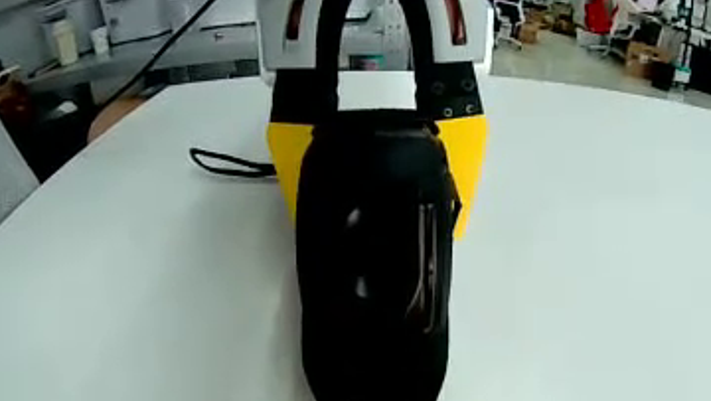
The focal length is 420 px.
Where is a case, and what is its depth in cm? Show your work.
Location: (378, 243)
Edges: (297, 265), (451, 265)
Apparent size = 451 - 297 = 154 px
Actual size ≈ 4.1 cm
Depth = focal length × actual size / apparent size = 420 × 4.1 / 154 = 11.2 cm
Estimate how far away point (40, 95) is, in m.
1.03
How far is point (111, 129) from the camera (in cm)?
37.4
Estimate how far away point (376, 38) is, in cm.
89.4
